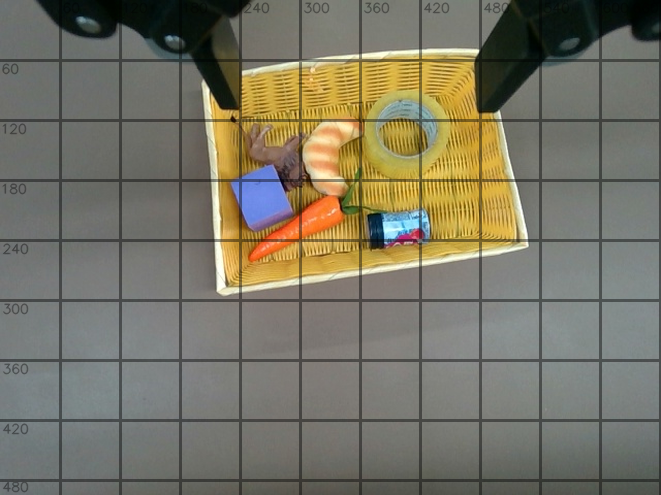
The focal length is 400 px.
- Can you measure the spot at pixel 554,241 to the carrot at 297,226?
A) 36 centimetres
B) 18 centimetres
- A
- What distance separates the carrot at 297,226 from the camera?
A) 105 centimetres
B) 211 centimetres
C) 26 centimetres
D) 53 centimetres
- D
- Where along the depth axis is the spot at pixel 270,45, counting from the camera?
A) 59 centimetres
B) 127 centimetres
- A
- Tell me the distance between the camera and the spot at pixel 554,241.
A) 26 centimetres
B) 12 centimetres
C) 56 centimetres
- C
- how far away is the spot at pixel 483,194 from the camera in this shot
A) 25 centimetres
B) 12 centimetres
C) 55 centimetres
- C
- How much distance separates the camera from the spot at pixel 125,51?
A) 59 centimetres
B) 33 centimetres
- A
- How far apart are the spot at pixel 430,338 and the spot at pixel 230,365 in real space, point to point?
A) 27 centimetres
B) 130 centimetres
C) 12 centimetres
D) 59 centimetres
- A
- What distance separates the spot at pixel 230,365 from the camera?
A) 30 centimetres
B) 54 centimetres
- B
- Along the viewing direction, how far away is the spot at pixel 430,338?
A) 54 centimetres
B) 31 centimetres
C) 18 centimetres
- A
